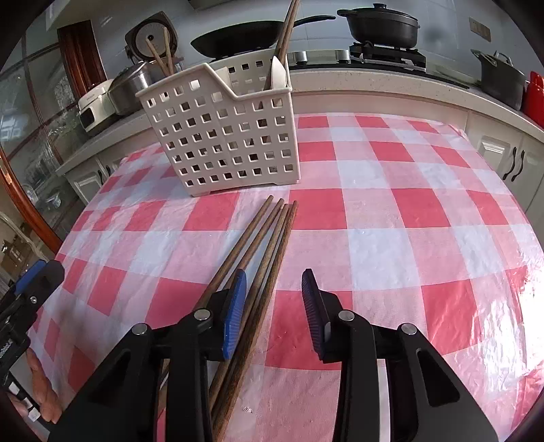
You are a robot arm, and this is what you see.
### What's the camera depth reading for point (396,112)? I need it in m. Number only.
0.340

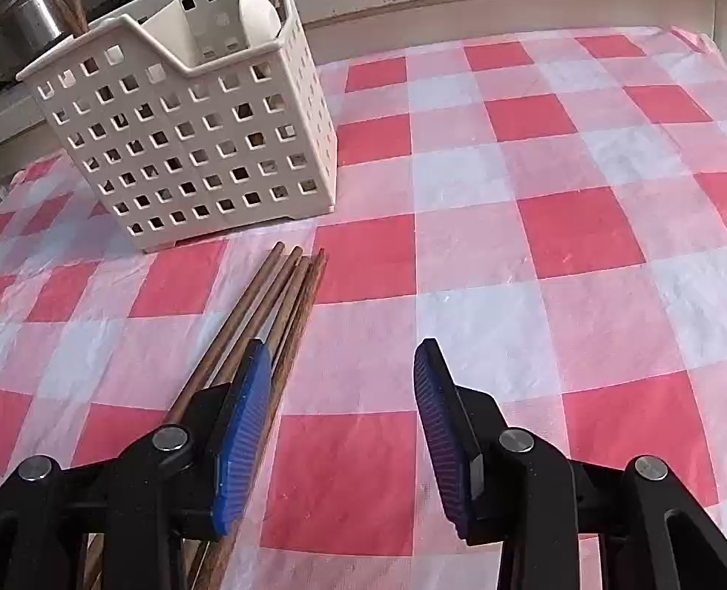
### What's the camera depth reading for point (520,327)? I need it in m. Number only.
0.188

